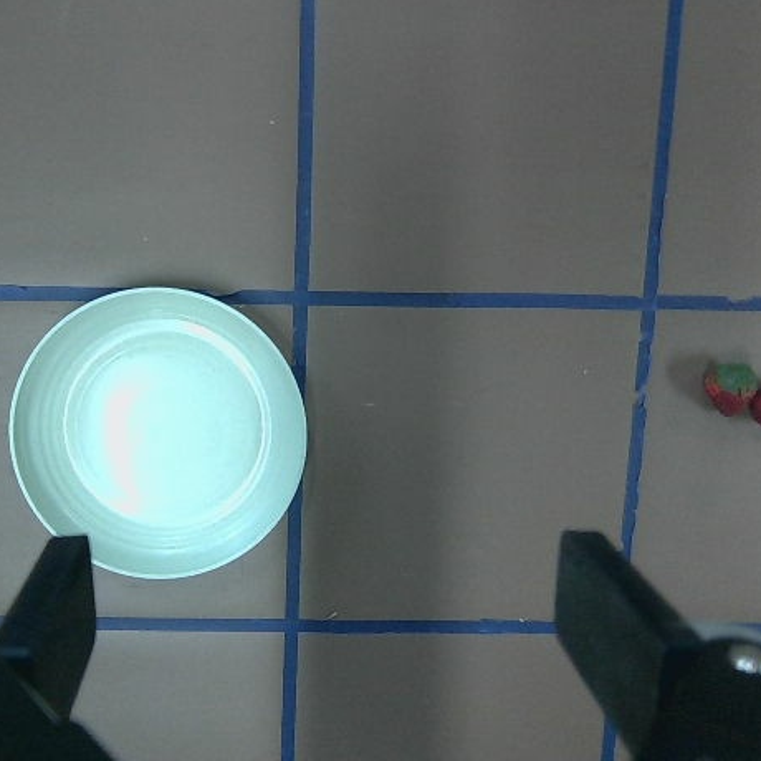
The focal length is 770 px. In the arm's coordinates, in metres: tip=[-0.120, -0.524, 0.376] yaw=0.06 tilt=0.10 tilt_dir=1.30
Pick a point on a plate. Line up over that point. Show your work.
Plate: pixel (157, 417)
Where the gripper would land: (282, 359)
Offset right in the image ~ -0.086 m
Offset up in the image ~ -0.041 m
Image right, in the arm's axes = (cos(yaw), sin(yaw)) = (cos(0.06), sin(0.06)) = (0.998, 0.060)
Image up, in the arm's axes = (-sin(yaw), cos(yaw)) = (-0.060, 0.998)
Move = offset right * image right + offset up * image up = -0.086 * (0.998, 0.060) + (-0.041) * (-0.060, 0.998) = (-0.083, -0.046) m
New position = tip + move = (-0.120, -0.524) + (-0.083, -0.046) = (-0.203, -0.570) m
Distance to move = sqrt((-0.083)**2 + (-0.046)**2) = 0.095 m
Lined up before moving (within 0.02 m)? 0.095 >= 0.02, so no
